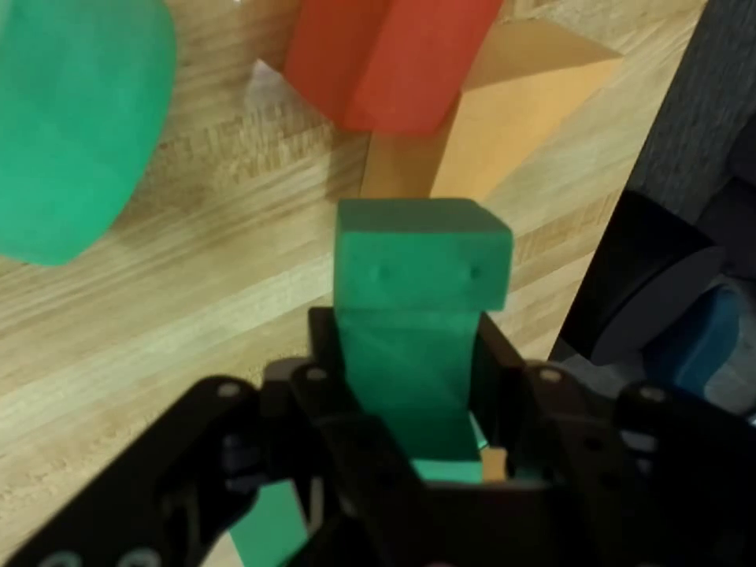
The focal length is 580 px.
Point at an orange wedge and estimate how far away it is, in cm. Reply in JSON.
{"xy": [519, 105], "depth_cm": 18.2}
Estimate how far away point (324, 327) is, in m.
0.151
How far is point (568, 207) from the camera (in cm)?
31.9
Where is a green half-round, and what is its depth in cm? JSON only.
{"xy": [35, 141], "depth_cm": 11.8}
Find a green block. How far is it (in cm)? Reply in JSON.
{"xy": [420, 271], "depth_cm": 13.6}
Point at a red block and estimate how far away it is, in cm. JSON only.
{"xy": [392, 67], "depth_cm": 15.0}
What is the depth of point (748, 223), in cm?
287.3
